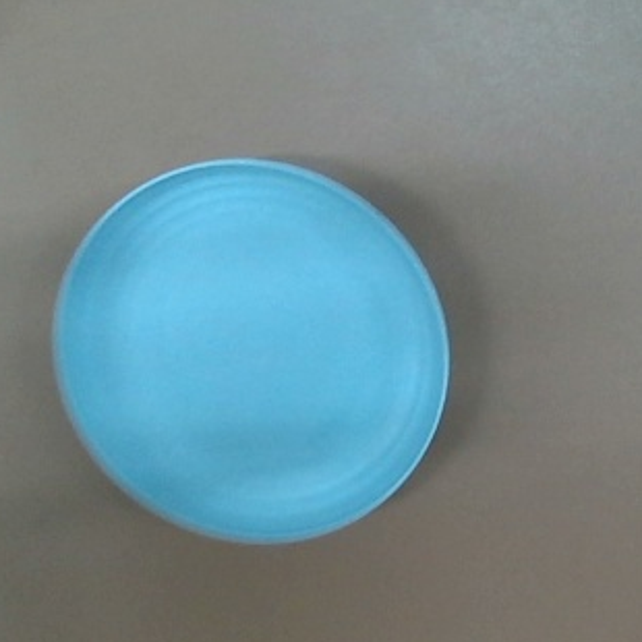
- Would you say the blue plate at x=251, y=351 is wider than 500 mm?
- no
